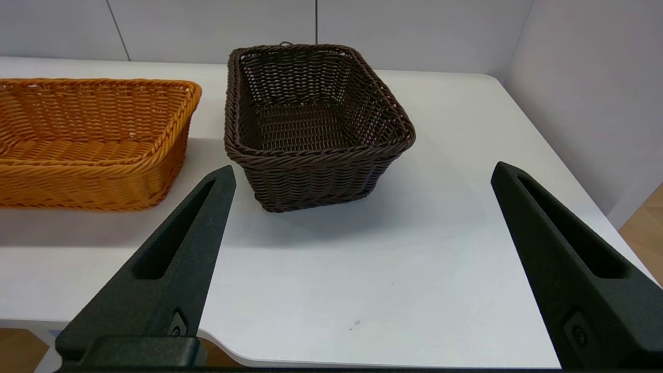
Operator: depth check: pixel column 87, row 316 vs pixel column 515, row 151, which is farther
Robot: Pixel column 515, row 151 is deeper.
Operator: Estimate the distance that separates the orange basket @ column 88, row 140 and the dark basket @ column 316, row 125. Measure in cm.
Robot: Best guess: 33.0 cm.
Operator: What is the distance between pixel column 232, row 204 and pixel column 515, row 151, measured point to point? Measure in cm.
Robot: It comes to 41.5 cm.
